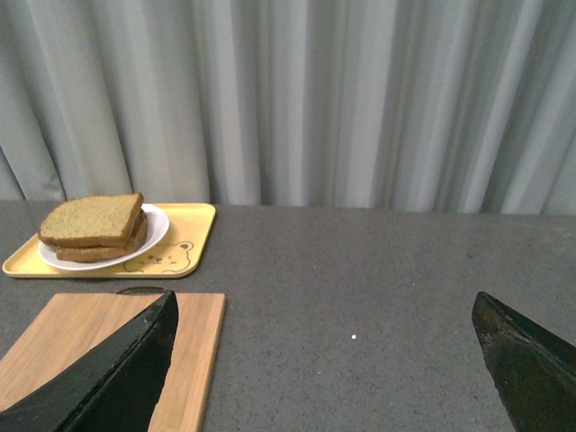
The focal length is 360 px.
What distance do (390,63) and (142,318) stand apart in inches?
24.97

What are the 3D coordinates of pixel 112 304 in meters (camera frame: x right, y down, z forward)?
(-0.234, 0.112, 0.475)

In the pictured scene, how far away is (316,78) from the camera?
25.24 inches

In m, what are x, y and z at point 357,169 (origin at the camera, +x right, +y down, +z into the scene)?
(0.138, -0.101, 0.714)

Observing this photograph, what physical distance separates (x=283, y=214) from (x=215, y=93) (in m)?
0.26

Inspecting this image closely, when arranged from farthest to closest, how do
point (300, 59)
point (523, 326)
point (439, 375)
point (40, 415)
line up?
point (300, 59), point (439, 375), point (523, 326), point (40, 415)

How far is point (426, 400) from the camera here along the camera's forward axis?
1.204ft

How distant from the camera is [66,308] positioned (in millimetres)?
471

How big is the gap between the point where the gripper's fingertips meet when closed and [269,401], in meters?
0.31

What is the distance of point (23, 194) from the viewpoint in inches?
29.51

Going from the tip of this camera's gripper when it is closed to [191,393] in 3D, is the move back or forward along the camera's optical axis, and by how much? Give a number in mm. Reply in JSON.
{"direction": "forward", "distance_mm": 257}

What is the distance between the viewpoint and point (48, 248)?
0.56 metres

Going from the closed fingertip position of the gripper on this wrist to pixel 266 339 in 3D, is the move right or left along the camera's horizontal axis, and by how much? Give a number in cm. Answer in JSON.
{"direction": "left", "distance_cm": 3.4}

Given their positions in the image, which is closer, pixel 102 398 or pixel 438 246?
pixel 102 398

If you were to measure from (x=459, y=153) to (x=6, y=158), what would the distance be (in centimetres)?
89.3

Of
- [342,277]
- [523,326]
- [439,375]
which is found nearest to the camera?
[523,326]

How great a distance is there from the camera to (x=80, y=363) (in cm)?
7.1

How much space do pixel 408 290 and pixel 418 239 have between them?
0.15 m

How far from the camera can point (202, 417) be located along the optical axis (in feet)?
1.14

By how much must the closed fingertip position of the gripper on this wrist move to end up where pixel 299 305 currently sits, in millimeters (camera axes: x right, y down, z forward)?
(7, 94, 390)

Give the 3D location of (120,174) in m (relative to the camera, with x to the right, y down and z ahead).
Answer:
(-0.339, -0.094, 0.719)

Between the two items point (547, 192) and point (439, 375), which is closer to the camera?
point (439, 375)

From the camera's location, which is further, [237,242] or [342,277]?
[237,242]

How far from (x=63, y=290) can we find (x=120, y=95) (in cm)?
35.4

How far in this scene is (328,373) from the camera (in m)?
0.40

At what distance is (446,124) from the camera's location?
2.147ft

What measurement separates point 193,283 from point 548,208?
704mm
